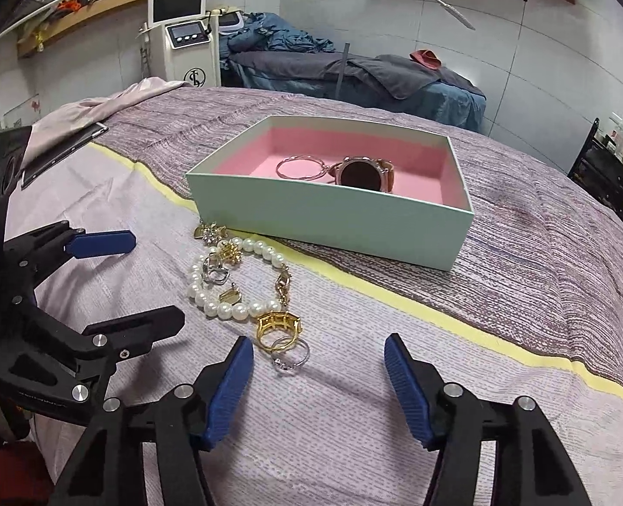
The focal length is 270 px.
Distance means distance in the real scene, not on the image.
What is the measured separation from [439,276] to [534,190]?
230 millimetres

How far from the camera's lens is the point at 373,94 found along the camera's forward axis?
76.9 centimetres

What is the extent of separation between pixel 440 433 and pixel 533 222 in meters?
0.25

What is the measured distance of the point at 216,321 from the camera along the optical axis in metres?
0.14

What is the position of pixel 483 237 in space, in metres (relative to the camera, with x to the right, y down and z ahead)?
(0.142, -0.015, 0.188)

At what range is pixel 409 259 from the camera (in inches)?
6.60

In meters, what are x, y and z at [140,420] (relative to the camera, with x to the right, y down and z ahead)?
(-0.054, 0.050, 0.058)

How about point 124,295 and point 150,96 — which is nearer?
point 124,295

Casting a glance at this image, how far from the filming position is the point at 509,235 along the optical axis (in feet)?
0.62

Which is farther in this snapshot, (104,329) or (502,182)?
(502,182)

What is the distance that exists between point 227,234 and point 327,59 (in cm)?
110.9

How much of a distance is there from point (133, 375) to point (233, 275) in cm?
9.1

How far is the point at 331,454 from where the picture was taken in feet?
0.28

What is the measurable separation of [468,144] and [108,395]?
19.27 inches

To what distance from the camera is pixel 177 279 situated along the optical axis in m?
0.17

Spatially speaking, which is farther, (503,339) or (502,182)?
(502,182)

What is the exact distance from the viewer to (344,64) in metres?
0.69

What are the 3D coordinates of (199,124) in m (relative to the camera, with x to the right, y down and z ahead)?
(-0.187, -0.217, 0.380)

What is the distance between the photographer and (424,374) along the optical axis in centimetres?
8.0

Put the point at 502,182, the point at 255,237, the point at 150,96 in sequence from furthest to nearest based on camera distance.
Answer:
1. the point at 150,96
2. the point at 502,182
3. the point at 255,237

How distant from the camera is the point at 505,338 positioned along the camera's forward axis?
4.82 inches

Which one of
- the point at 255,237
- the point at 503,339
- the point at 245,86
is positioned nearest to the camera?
the point at 503,339

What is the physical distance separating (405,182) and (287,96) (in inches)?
14.98
